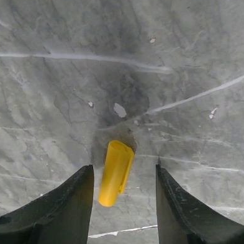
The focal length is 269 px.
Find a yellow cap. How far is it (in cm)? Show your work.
Location: (115, 173)
Edge pixels: (103, 171), (128, 176)
Size in pixels = √((128 − 103)² + (176 − 171)²) = 25 px
Real size ≈ 1.4 cm
Depth = focal length × real size ÷ size in pixels = 269 × 1.4 ÷ 25 = 15.1 cm
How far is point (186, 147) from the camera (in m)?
0.14
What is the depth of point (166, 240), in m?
0.10
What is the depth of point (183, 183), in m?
0.16
